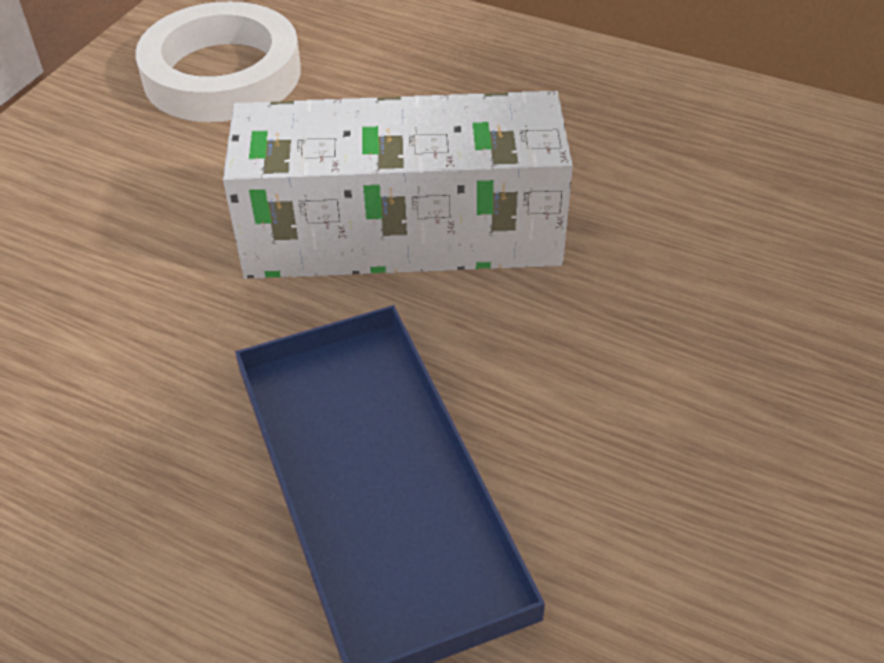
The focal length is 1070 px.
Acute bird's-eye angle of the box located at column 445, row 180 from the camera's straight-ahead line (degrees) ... 88°
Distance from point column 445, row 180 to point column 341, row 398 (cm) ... 12.8 centimetres
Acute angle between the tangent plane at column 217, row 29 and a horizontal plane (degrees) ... 90°
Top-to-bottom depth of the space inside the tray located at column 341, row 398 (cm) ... 1.4 centimetres
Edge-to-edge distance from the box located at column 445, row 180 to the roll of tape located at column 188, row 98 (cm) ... 8.8 centimetres
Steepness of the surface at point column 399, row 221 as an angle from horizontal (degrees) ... 90°
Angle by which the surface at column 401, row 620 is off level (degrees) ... 0°
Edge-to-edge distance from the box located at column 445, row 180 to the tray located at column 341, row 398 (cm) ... 4.0 centimetres
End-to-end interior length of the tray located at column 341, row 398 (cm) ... 18.8 centimetres
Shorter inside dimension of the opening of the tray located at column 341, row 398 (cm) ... 8.5 centimetres
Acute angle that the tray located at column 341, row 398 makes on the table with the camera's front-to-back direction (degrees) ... 21°
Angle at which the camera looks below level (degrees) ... 48°
